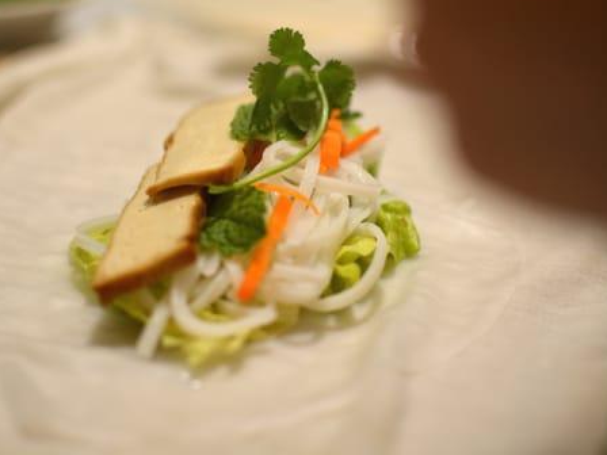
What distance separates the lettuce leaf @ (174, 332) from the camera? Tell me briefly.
About 39.1 cm from the camera.

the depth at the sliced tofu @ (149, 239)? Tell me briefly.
It's roughly 39.9 cm from the lens.

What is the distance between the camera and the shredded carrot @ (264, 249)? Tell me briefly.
It's about 40.2 cm away.

